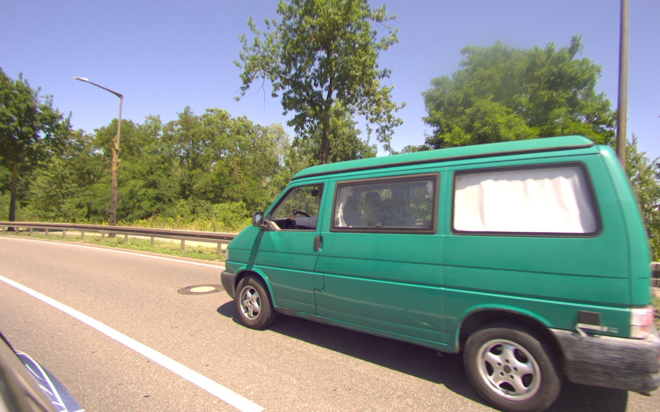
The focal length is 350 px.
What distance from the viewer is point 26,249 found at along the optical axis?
13672 mm

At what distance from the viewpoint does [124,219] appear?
32.0 meters

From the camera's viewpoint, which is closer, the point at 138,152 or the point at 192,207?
the point at 192,207

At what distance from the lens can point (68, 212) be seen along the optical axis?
36.4 metres

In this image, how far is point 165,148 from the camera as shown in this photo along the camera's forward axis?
135 ft

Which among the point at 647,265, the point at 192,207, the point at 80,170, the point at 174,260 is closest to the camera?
the point at 647,265

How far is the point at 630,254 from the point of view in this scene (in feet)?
6.84

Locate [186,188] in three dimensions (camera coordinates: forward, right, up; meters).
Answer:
(34.05, -13.89, 1.65)

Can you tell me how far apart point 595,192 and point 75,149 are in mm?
50460

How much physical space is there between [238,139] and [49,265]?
2362 cm

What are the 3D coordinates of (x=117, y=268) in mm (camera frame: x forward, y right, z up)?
(8935, -5388, -1549)

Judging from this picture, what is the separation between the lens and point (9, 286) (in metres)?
6.95

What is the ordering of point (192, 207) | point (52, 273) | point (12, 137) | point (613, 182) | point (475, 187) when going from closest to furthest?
point (613, 182) → point (475, 187) → point (52, 273) → point (12, 137) → point (192, 207)

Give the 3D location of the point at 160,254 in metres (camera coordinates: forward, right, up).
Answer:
(11.27, -5.42, -1.50)

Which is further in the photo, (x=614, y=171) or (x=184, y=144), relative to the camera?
(x=184, y=144)

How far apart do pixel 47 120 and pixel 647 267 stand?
28.3 meters

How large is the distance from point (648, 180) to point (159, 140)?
1636 inches

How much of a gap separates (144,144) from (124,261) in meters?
31.7

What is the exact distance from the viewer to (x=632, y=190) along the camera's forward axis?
2222mm

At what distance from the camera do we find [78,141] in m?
40.4

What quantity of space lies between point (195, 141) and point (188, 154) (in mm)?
1771

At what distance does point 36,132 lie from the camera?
22.2 metres

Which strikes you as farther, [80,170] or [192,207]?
[80,170]
